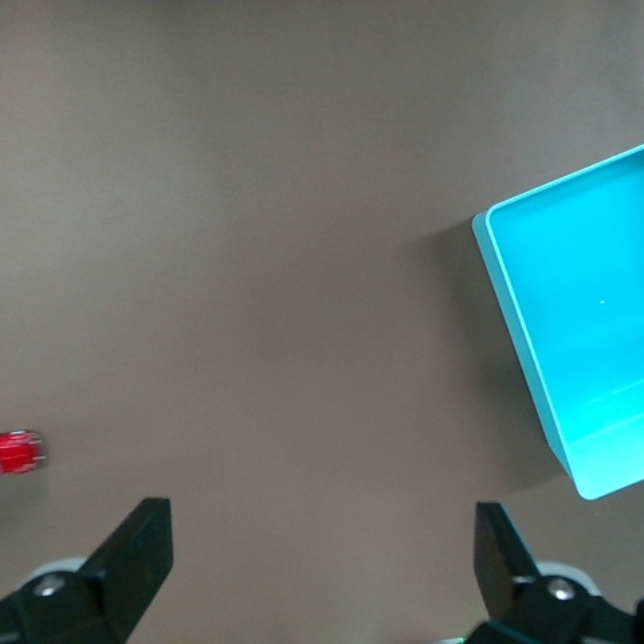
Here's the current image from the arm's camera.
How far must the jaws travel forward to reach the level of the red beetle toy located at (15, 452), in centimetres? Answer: 30.2cm.
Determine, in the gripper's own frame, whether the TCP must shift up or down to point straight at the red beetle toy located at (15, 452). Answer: Down.
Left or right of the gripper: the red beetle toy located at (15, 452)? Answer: Left.
